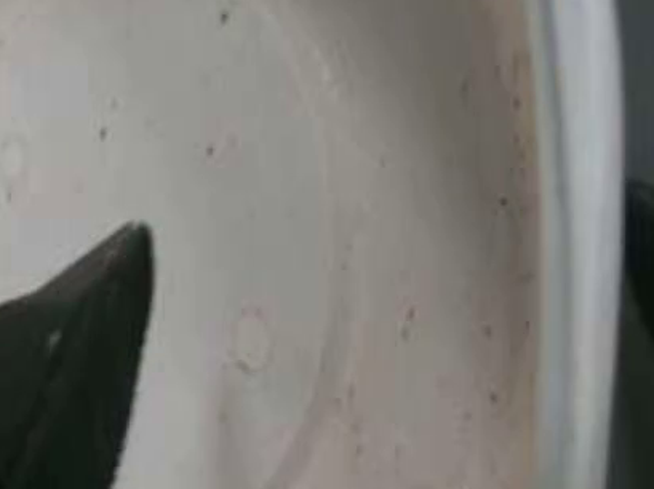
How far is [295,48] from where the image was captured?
0.15m

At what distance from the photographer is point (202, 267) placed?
0.491 ft

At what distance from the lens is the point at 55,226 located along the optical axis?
0.16 m

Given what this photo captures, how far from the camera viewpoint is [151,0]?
0.504 feet

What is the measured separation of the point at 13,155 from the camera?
0.532ft

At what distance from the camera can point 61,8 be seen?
0.16 metres

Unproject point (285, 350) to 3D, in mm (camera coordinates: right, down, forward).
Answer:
(-8, 15, 150)

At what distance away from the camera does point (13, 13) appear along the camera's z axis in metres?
0.16

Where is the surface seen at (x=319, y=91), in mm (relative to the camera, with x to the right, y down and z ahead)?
(-2, -21, 144)

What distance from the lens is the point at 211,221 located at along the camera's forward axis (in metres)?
0.15

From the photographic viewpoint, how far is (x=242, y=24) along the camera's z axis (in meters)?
0.15
